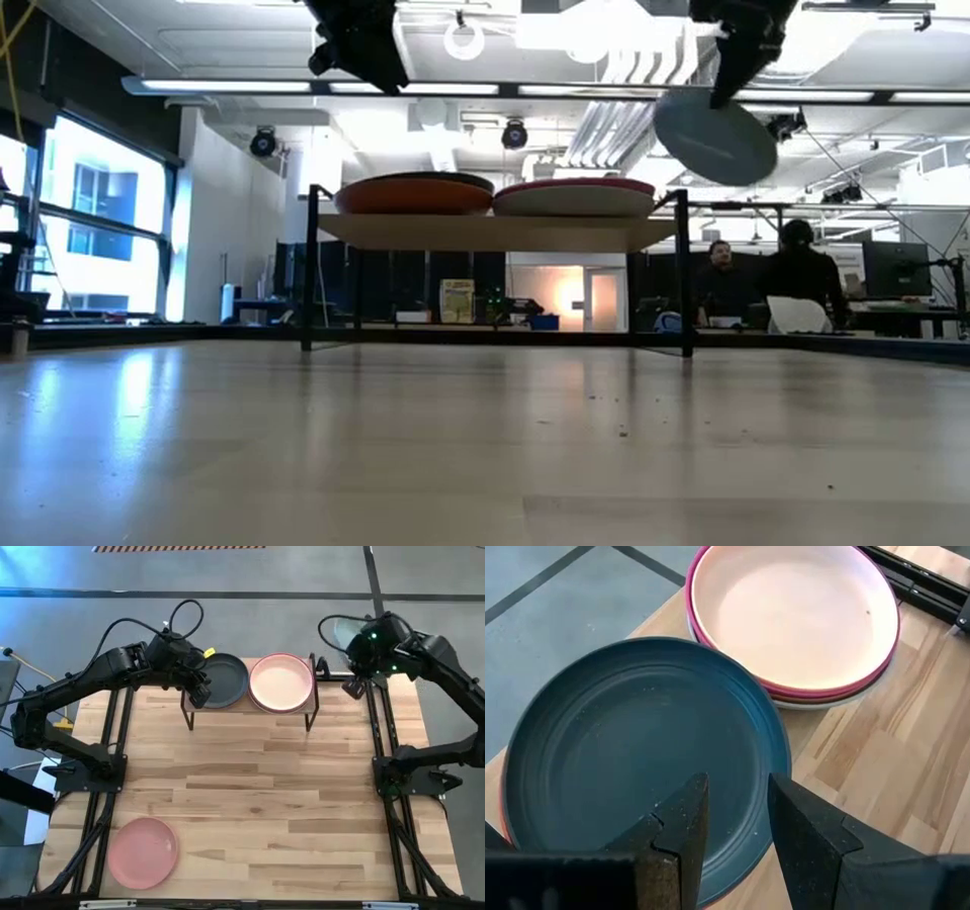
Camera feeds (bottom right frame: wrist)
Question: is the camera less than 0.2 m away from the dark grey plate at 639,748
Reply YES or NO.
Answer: NO

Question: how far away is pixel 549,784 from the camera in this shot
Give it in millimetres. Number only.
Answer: 222

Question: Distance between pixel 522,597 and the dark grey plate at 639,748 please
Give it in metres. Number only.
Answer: 1.846

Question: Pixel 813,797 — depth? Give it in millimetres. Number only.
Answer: 86

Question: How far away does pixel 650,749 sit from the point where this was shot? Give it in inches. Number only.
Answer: 9.6

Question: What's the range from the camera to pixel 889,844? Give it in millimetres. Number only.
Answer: 63

